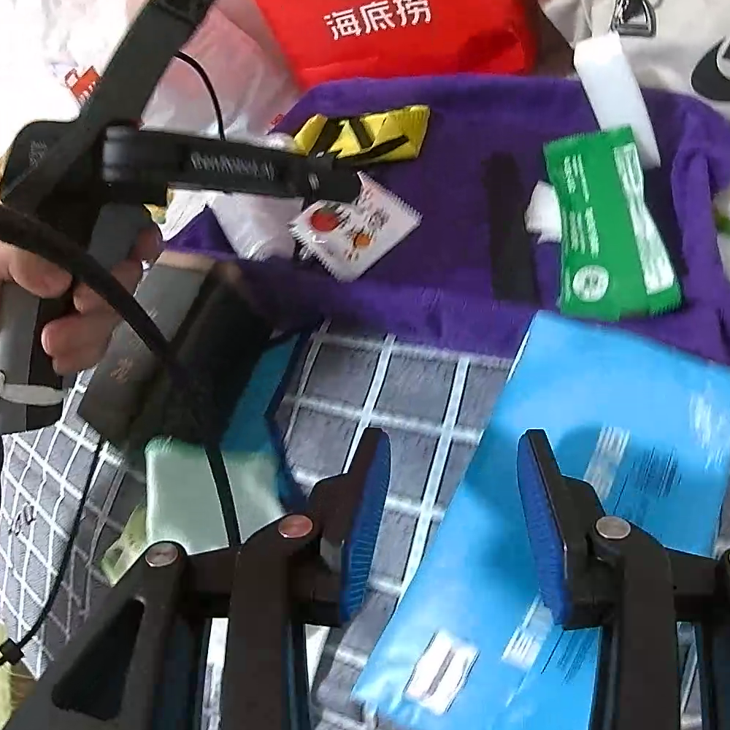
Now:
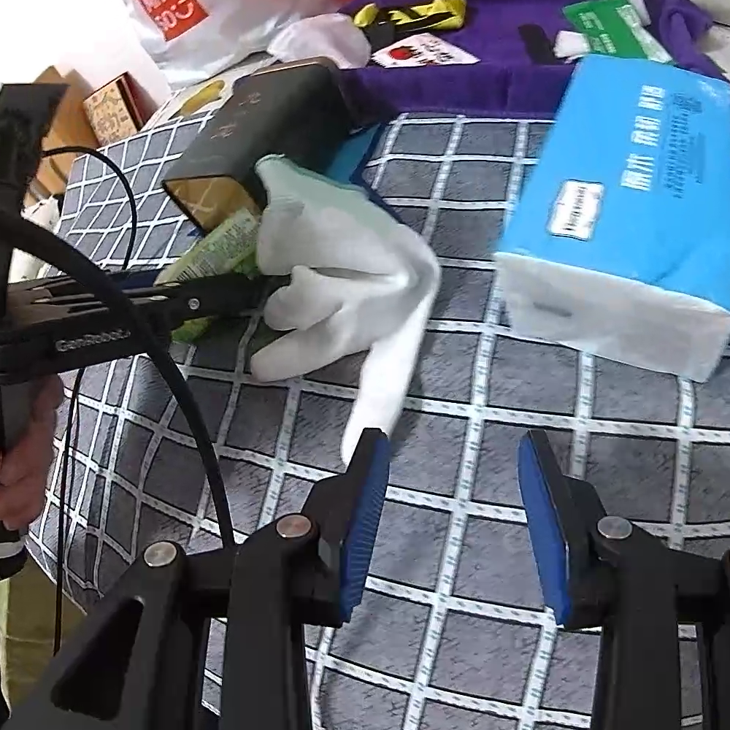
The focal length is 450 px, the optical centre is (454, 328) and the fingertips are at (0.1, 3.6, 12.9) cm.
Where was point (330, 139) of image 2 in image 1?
[246, 349]
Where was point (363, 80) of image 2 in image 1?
[273, 284]
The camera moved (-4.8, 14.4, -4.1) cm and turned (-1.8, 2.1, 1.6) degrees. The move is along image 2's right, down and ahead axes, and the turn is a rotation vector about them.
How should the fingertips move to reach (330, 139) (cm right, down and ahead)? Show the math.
Match in image 1: (246, 349)
Lens distortion: too large to triangulate
Depth by eye ≈ 27.8 cm
Right of the camera ≈ -8.4 cm
Down from the camera ≈ -12.8 cm
Offset = (right, down, depth) − fingertips = (-8.4, -12.8, 27.8) − (0.1, 3.6, 12.9) = (-8.5, -16.4, 14.9) cm
Between the fingers? no
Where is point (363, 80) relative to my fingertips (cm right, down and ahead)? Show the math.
Match in image 1: (273, 284)
Lens distortion: too large to triangulate
Depth by eye ≈ 27.4 cm
Right of the camera ≈ -6.3 cm
Down from the camera ≈ -17.2 cm
Offset = (right, down, depth) − fingertips = (-6.3, -17.2, 27.4) − (0.1, 3.6, 12.9) = (-6.4, -20.8, 14.5) cm
Between the fingers? no
